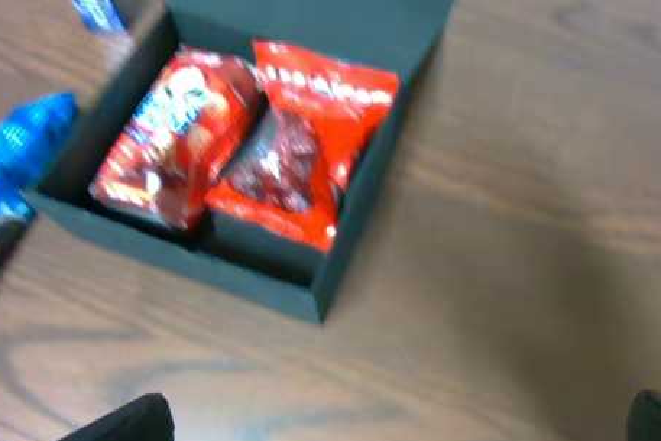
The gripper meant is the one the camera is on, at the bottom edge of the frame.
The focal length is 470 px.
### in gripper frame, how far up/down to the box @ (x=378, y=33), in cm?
up by 8 cm

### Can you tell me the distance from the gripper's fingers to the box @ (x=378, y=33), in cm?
45 cm

